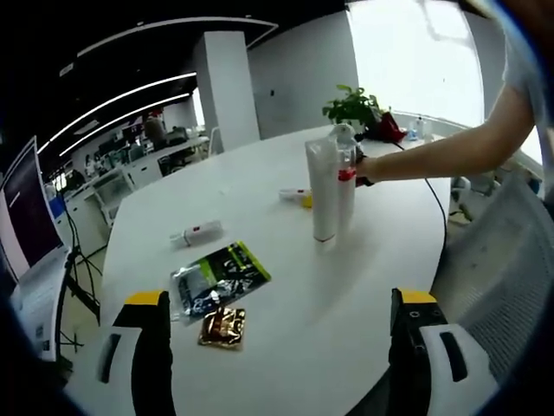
In the real scene, the point at (277, 102) and the standing tube at (323, 192) are separated by 336.2 centimeters, point to point.
From the lens, the point at (389, 112) is about 90.2 centimeters away.
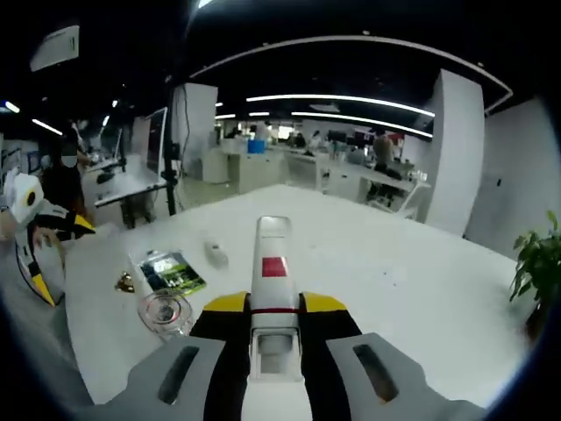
In the real scene, the red label at (272, 264) and the point at (216, 183) are separated by 385.6 centimeters, point to point.
From the lens, the point at (216, 183) is about 371.3 centimeters away.
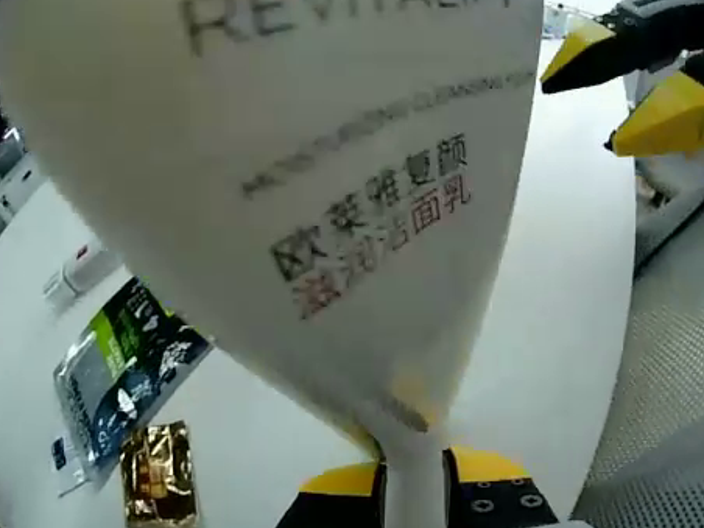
In the real scene, the dark green packet at (134, 363) and the white table at (553, 301) are separated by 27.9 centimeters, point to point.
From the lens, the dark green packet at (134, 363) is about 18.5 centimeters away.
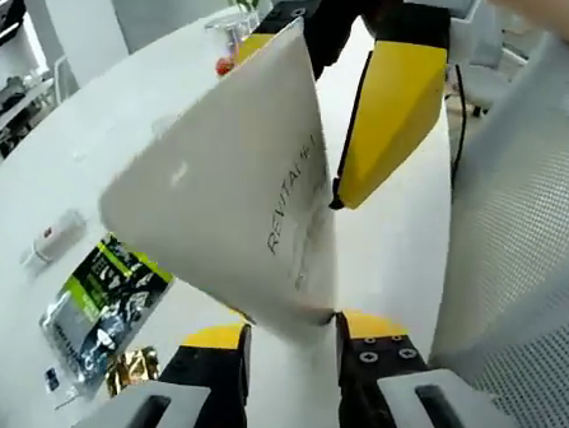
In the real scene, the point at (220, 312) and the table at (64, 178) are separated by 40.6 centimeters, point to point.
From the lens, the table at (64, 178) is about 36.5 centimeters away.
